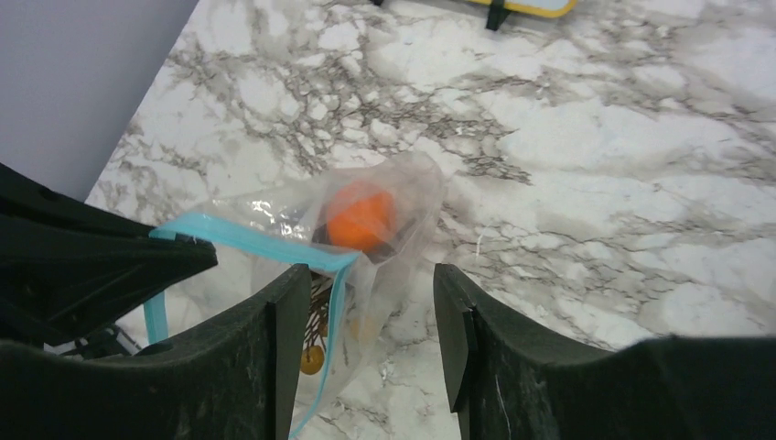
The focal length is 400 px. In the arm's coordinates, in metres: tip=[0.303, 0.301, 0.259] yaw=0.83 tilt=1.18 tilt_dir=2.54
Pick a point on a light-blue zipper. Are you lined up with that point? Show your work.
Light-blue zipper: at (203, 226)
Going straight down, the gripper lands at: (465, 308)
Offset right in the image ~ -0.095 m
Offset up in the image ~ 0.030 m
Image right, in the arm's axes = (cos(yaw), sin(yaw)) = (cos(0.83), sin(0.83)) = (0.675, 0.738)
Image up, in the arm's axes = (-sin(yaw), cos(yaw)) = (-0.738, 0.675)
Move = offset right * image right + offset up * image up = -0.095 * (0.675, 0.738) + 0.030 * (-0.738, 0.675) = (-0.086, -0.050) m
New position = tip + move = (0.303, 0.301) + (-0.086, -0.050) = (0.217, 0.251) m
Length of the move = sqrt((-0.086)**2 + (-0.050)**2) = 0.099 m
Lined up (within 0.02 m)? 0.099 >= 0.02, so no
